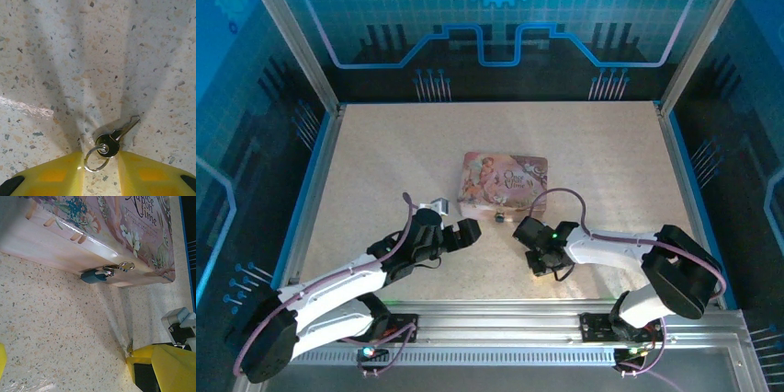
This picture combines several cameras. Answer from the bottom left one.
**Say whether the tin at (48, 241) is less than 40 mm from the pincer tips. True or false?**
false

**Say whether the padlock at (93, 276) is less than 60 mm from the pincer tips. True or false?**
false

